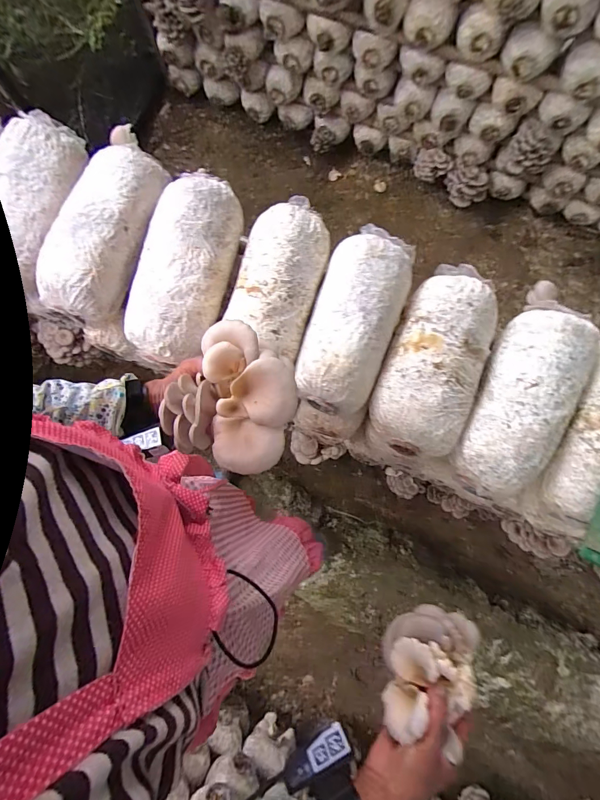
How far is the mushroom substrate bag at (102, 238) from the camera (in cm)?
66.7
